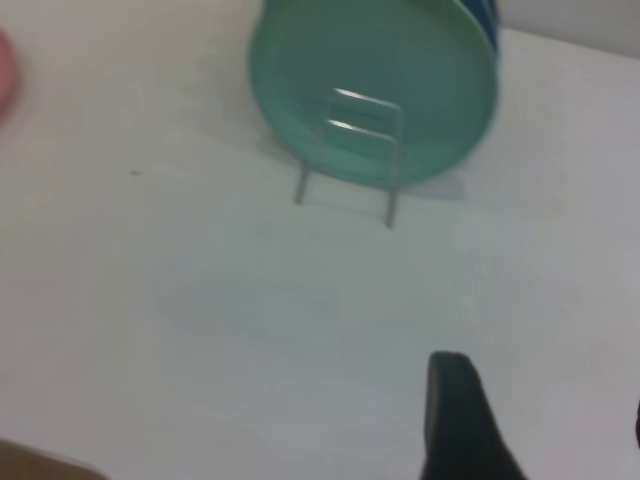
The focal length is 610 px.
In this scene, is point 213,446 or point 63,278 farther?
point 63,278

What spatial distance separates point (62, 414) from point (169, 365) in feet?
0.255

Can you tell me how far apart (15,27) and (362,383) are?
509 millimetres

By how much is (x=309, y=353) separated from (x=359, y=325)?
0.156 feet

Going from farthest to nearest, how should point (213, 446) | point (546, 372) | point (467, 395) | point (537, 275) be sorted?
point (537, 275)
point (546, 372)
point (213, 446)
point (467, 395)

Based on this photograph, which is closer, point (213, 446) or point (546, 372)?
point (213, 446)

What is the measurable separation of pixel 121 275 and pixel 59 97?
0.697 ft

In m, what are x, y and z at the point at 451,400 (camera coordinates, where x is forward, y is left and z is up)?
(0.103, -0.023, -0.026)

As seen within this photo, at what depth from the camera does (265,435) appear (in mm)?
432

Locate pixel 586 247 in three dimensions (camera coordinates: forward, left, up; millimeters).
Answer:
(553, -245, -2)

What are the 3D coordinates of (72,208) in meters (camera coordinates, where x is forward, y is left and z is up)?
(0.519, 0.205, 0.031)

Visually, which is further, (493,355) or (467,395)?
(493,355)

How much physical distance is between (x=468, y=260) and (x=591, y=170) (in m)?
0.181

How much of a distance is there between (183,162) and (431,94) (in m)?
0.229

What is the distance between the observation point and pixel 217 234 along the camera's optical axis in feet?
1.707

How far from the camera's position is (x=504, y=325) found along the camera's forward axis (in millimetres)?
501

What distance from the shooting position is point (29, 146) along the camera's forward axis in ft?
1.808

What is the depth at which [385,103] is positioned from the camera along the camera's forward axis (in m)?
0.520

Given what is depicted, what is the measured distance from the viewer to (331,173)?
566 mm

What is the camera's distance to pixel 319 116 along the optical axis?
21.48 inches

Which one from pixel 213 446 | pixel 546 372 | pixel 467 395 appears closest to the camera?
pixel 467 395

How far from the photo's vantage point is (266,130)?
59.2 cm

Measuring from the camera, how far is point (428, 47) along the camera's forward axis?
0.470m
